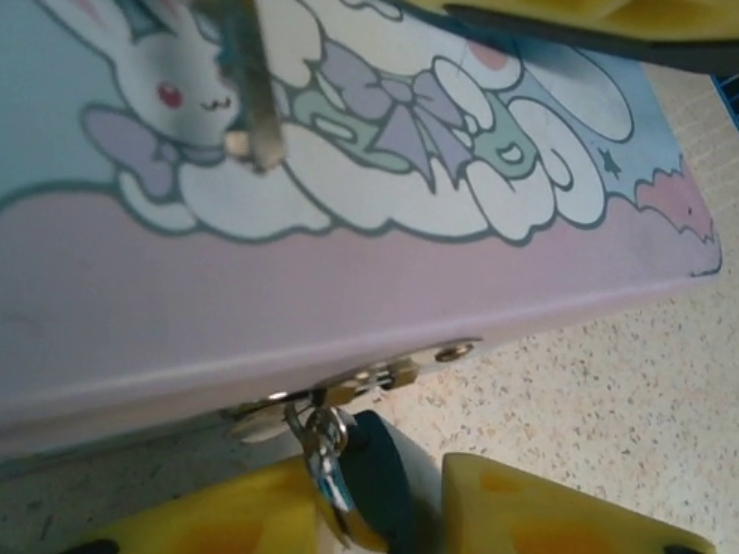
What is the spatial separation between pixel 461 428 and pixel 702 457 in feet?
0.45

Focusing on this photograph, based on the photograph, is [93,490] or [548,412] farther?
[548,412]

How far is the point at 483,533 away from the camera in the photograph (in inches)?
2.58

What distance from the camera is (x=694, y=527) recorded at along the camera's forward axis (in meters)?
0.21

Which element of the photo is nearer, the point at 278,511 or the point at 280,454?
the point at 278,511

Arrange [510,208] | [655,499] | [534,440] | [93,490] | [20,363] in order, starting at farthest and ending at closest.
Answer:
1. [655,499]
2. [534,440]
3. [93,490]
4. [510,208]
5. [20,363]

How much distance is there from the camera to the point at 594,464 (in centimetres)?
18.6

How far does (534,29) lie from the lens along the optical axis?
2.54 inches

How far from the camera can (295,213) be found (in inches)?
1.86

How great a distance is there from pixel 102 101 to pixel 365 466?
0.06m

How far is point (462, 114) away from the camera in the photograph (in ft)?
0.21

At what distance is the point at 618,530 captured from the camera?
2.58 inches

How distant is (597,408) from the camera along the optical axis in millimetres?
200

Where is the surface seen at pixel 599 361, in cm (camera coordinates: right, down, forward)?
(8.4, 3.1, 21.2)

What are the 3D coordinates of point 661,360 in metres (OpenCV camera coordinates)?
(0.124, 0.035, 0.243)

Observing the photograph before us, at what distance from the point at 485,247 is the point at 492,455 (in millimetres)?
114

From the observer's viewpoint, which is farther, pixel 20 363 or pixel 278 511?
pixel 278 511

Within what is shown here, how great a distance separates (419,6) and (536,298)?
0.113 ft

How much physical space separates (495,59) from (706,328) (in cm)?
26.8

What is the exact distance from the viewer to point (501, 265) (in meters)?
0.06

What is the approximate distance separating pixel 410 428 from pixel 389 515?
0.07m

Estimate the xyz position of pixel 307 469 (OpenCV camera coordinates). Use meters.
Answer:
(-0.008, 0.026, 0.079)

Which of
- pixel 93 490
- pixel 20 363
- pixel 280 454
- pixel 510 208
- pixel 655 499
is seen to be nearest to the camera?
pixel 20 363
